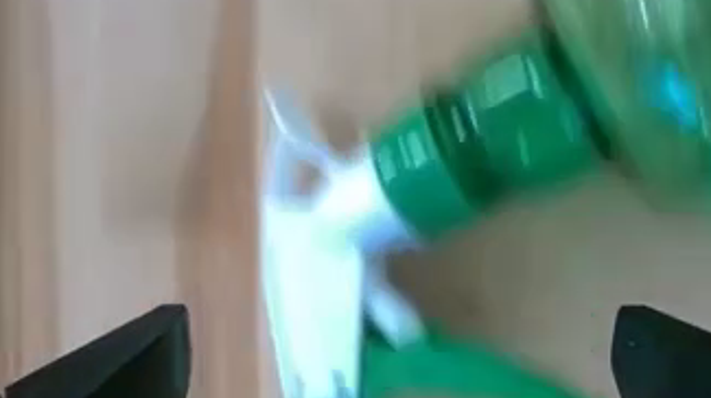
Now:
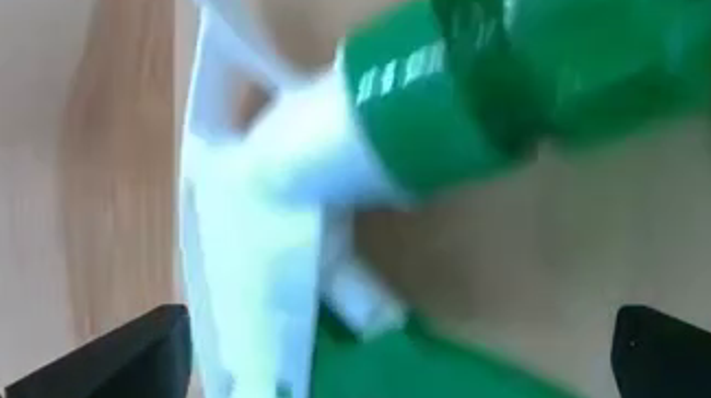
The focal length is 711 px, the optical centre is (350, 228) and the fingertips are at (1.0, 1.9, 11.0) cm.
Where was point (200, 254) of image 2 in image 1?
[277, 291]
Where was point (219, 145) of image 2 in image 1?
[287, 211]
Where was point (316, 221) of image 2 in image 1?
[358, 261]
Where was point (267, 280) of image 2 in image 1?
[325, 306]
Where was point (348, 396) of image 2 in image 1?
[390, 392]
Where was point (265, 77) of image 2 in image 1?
[320, 163]
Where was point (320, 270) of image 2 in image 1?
[363, 297]
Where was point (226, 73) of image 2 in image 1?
[292, 161]
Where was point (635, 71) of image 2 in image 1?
[555, 147]
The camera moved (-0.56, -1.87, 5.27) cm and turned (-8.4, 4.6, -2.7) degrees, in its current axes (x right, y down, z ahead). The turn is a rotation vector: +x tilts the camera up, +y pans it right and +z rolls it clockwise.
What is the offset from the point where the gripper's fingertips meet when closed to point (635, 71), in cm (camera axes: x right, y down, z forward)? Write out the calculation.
In image 1: (555, 147)
Lens distortion: small
Corrected for the turn = (555, 147) rotated by (8.4, -4.6, 2.7) degrees = (505, 50)
Parallax in x = 505 - 635 = -130 px
Pixels from centre = 505 - 350 = 155 px
Depth = (focal length * move right - pixels from centre * move ahead) / parallax = (711 * (-0.56) - 155 * 5.27) / (-130) = (-398.16 - 816.85) / (-130) = -1215.01 / (-130) = 9.3 cm
Right of the camera = (x - centre x) * depth / focal length = (635 - 350) * 9.3 / 711 = 3.7 cm
Down from the camera = (y - centre y) * depth / focal length = (71 - 228) * 9.3 / 711 = -2.1 cm
Offset = (right, down, depth) - fingertips = (3.7, -2.1, 9.3) - (1.0, 1.9, 11.0) = (2.7, -4.0, -1.7) cm
If I closed now, would that point be between the fingertips? no
